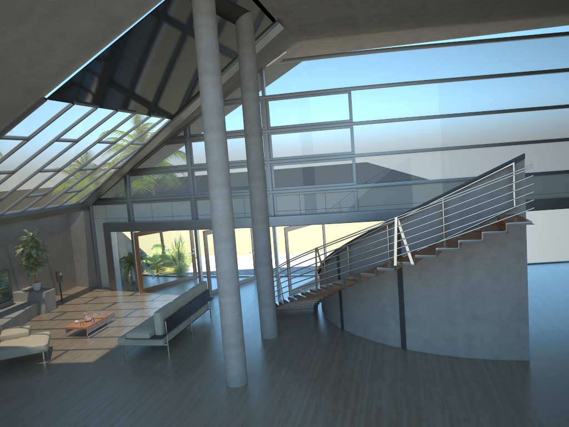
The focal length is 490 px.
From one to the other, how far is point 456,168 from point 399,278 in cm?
561

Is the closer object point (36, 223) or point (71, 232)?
point (36, 223)

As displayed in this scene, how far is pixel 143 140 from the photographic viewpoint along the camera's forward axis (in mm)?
13859

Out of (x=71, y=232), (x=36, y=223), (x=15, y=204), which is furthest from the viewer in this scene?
(x=71, y=232)

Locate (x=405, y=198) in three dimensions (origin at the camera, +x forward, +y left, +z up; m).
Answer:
(13.96, -3.42, 0.42)

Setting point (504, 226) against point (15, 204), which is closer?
point (504, 226)

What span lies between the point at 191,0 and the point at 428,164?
8319 mm

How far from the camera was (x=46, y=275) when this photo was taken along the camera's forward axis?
16056 mm

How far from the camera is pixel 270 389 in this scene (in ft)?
27.4

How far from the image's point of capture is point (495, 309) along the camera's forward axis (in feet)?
28.6

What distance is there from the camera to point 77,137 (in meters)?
11.0

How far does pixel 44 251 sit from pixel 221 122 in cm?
943

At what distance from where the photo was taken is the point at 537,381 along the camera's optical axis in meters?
7.93

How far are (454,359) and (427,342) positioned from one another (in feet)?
1.86

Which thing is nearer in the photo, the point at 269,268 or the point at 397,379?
the point at 397,379

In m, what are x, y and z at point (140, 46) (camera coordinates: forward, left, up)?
(8.89, 2.59, 3.01)

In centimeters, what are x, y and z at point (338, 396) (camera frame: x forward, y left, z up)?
(792, -87, -294)

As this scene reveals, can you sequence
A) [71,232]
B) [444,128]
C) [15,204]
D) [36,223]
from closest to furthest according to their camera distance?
[15,204] → [444,128] → [36,223] → [71,232]

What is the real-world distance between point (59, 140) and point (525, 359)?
1014 cm

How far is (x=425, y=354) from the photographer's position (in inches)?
367

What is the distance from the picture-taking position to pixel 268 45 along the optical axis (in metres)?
12.7

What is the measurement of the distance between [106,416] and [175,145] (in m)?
9.12

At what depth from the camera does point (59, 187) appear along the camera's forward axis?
44.1 ft
